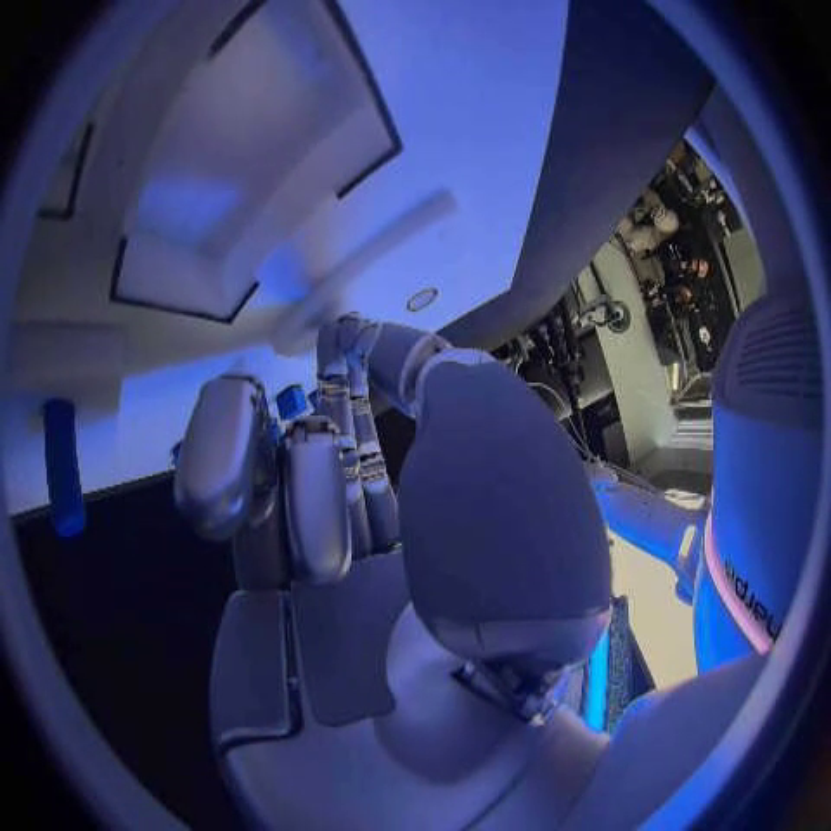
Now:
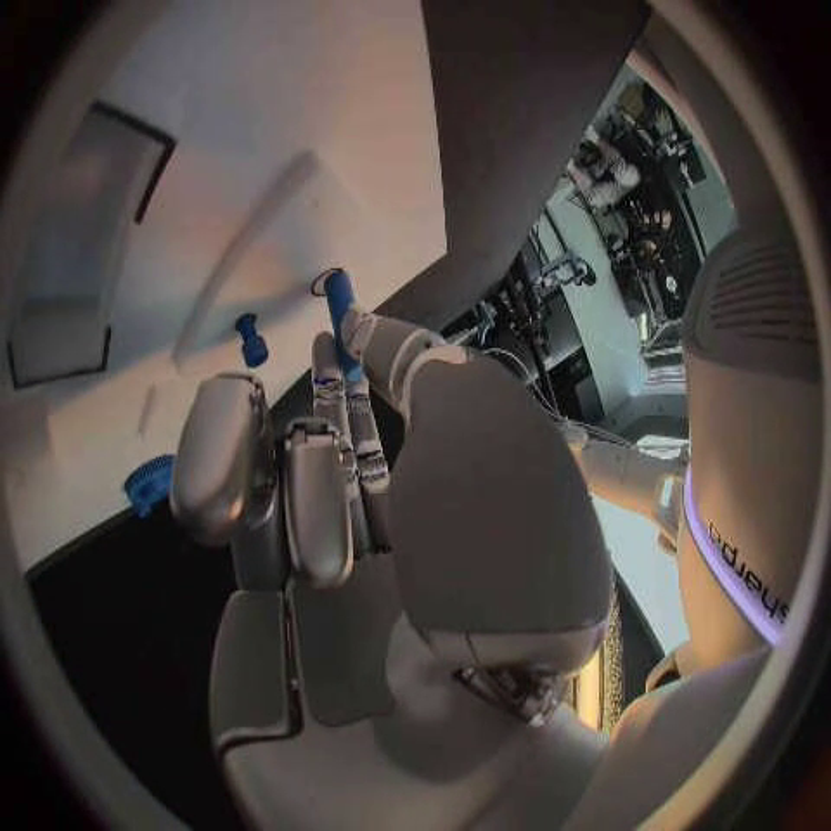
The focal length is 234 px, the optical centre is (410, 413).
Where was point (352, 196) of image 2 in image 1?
[464, 232]
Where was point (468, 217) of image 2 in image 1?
[534, 260]
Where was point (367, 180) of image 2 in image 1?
[478, 223]
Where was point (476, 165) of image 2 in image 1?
[552, 220]
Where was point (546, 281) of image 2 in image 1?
[582, 321]
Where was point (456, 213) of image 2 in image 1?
[526, 257]
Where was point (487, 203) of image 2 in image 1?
[551, 250]
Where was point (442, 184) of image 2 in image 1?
[524, 233]
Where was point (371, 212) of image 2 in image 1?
[471, 247]
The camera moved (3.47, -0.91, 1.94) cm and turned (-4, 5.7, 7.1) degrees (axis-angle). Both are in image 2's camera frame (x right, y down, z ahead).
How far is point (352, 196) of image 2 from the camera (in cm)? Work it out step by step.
Same point in image 1: (464, 232)
Lens distortion: too large to triangulate
Depth by eye ≈ 8.9 cm
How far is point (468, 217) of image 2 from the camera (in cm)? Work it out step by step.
Same point in image 1: (534, 260)
Lens distortion: too large to triangulate
Depth by eye ≈ 17.3 cm
